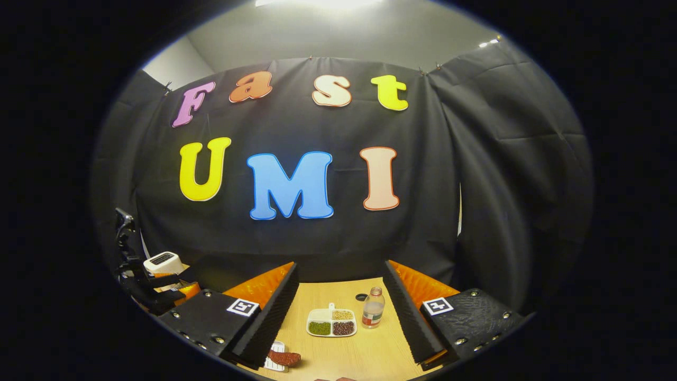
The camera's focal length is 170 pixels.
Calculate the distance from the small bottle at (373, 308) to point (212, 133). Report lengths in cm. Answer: 97 centimeters.
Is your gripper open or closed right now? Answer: My gripper is open.
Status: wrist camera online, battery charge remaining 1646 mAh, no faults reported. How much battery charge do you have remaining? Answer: I have 1646 mAh of battery charge remaining.
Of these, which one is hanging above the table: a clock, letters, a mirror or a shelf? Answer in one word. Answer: Letters
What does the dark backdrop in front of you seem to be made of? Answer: Black fabric or cloth
